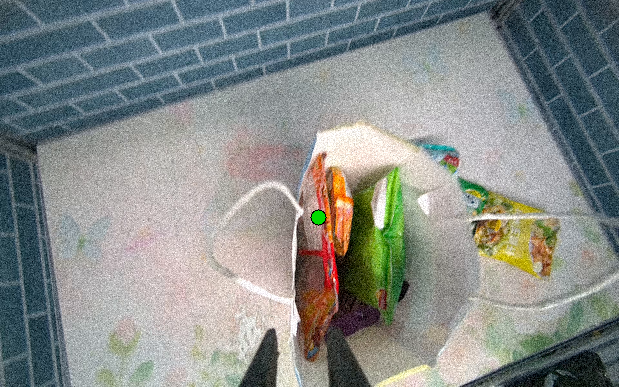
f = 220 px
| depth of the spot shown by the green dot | 24.8 centimeters |
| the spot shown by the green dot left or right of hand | right |
